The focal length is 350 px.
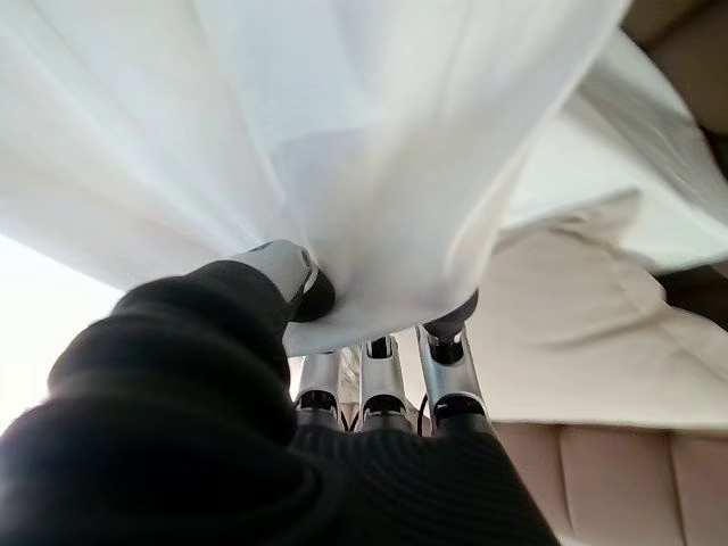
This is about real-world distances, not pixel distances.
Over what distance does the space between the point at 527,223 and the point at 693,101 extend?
0.780ft

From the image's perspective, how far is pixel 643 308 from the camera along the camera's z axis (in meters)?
0.457

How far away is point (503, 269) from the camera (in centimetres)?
45.6

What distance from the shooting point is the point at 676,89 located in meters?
0.420

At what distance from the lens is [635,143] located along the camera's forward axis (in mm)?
387

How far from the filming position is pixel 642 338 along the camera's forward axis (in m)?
0.450

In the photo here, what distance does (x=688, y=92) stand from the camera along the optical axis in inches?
16.69

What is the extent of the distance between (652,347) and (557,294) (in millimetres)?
125

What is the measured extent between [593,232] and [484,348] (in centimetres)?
20.5

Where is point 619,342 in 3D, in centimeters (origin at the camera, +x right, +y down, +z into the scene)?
(34.7, 11.3, 45.5)

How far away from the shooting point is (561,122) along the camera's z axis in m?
0.357

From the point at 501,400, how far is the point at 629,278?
26.4 cm

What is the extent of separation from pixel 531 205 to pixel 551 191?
0.076 feet

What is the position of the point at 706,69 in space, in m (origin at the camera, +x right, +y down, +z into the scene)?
(0.407, -0.203, 0.403)

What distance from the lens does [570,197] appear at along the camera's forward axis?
40.4cm

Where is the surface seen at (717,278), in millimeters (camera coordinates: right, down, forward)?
(461, 31, 447)

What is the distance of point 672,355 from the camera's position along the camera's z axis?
44.3 centimetres

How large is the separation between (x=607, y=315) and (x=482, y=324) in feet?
0.476
